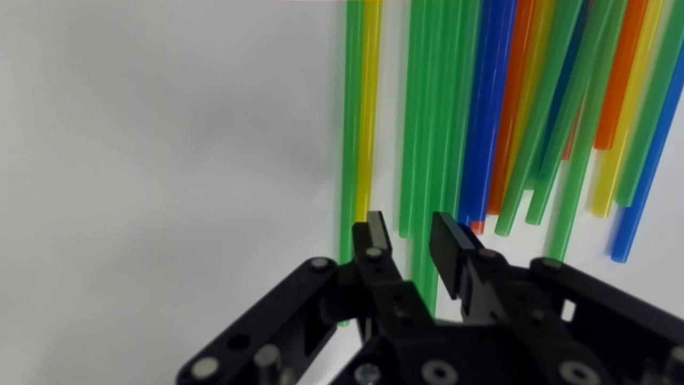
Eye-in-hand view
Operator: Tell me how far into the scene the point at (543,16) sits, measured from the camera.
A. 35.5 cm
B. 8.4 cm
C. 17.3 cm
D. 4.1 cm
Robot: C
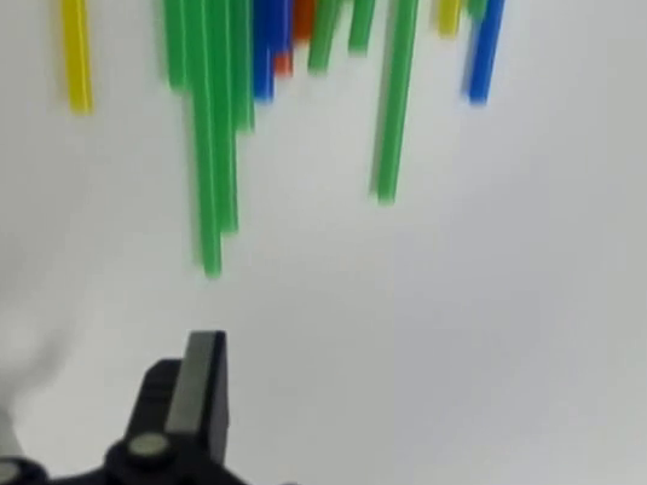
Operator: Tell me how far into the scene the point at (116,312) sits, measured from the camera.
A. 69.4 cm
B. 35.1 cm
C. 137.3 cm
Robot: B
